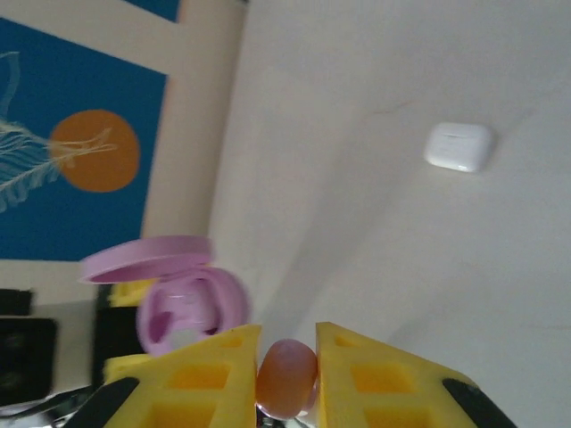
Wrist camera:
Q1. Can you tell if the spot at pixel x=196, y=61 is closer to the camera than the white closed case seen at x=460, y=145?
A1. no

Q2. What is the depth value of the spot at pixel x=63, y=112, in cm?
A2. 64.5

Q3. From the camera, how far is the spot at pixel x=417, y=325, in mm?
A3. 364

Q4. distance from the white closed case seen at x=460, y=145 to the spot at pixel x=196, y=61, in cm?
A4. 63.2

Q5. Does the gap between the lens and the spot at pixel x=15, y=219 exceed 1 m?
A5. no

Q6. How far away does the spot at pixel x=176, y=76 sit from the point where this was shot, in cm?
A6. 75.1

